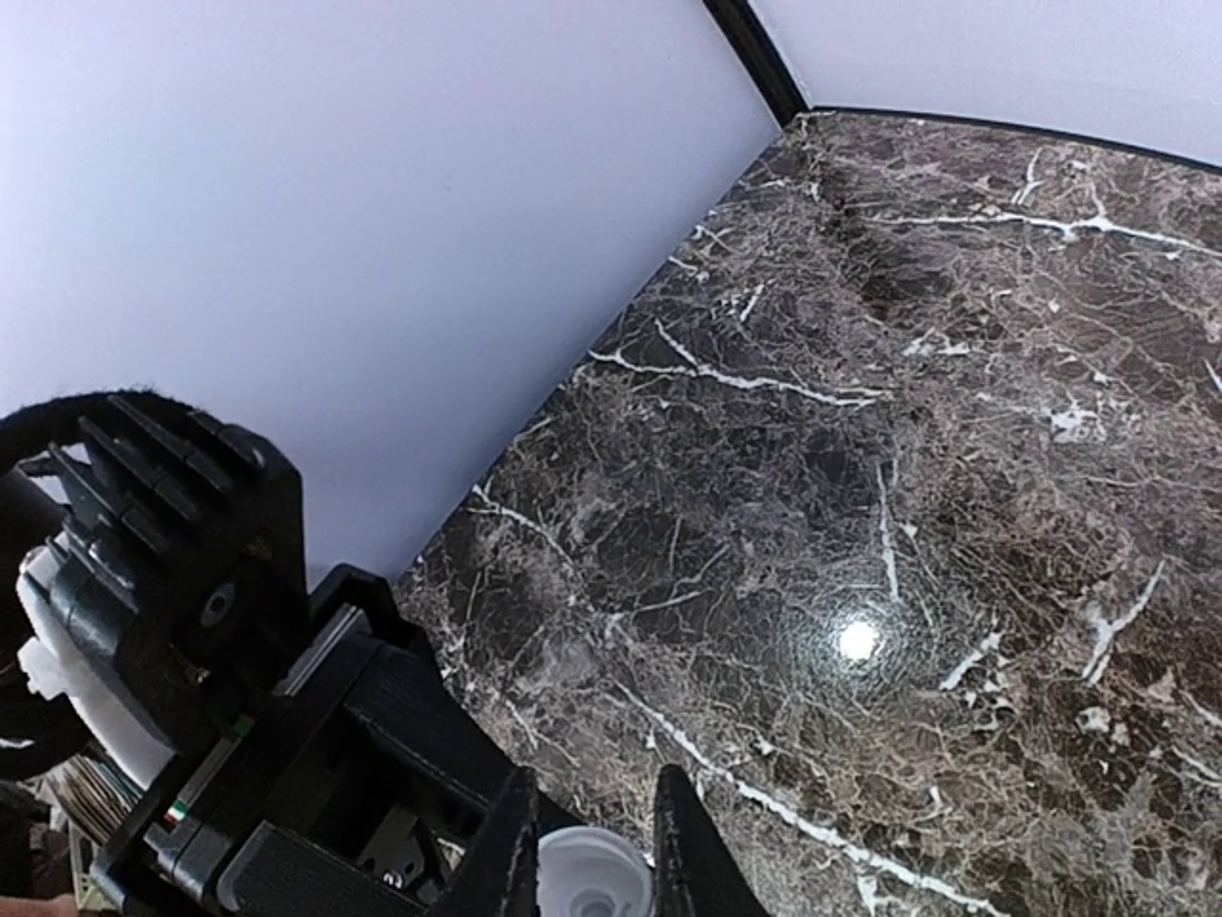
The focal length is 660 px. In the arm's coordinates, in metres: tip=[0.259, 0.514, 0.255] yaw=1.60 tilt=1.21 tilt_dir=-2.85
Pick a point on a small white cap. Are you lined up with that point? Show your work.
Small white cap: pixel (592, 874)
Where the gripper would land if lowered straight down: (888, 843)
Offset right in the image ≈ -0.007 m
Offset up in the image ≈ -0.013 m
Image right, in the arm's axes = (cos(yaw), sin(yaw)) = (cos(1.60), sin(1.60)) = (-0.029, 1.000)
Image up, in the arm's axes = (-sin(yaw), cos(yaw)) = (-1.000, -0.029)
Move = offset right × image right + offset up × image up = -0.007 × (-0.029, 1.000) + (-0.013) × (-1.000, -0.029) = (0.013, -0.007) m
New position = tip + move = (0.259, 0.514) + (0.013, -0.007) = (0.272, 0.507) m
Length of the move = √(0.013² + (-0.007)²) = 0.015 m
Lined up (within 0.02 m)? 0.015 < 0.02, so yes
